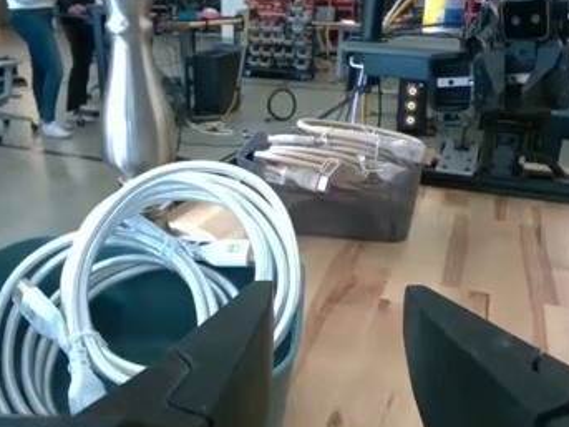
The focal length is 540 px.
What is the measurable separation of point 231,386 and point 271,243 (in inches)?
8.50

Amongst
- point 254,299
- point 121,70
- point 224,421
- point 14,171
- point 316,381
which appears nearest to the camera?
point 224,421

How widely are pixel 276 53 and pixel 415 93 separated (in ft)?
11.465

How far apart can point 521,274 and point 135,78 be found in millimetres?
308

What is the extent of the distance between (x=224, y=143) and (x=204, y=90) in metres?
0.574

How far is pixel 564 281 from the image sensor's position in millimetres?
372

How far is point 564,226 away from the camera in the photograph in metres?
0.438

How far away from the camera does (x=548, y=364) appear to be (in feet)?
0.232

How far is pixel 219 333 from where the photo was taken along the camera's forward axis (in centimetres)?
8.2

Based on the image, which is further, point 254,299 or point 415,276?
point 415,276

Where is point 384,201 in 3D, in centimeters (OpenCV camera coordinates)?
(8.9, -1.0, 48.0)

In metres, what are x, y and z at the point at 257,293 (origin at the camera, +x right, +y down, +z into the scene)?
(-0.005, 0.015, 0.101)

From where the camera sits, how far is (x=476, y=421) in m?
0.073

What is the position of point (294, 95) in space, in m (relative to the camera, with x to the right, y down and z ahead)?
(0.068, -0.800, 3.658)

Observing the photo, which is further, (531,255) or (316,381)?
(531,255)

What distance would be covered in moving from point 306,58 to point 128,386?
13.174ft

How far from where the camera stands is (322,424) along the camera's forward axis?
27.5cm

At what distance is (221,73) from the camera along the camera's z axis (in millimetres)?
3323

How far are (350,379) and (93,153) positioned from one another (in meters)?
2.875

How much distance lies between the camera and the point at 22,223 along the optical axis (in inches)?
89.43

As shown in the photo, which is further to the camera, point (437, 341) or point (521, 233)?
point (521, 233)

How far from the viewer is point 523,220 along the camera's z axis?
452 millimetres

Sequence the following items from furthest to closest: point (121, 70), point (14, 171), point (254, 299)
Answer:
point (14, 171), point (121, 70), point (254, 299)
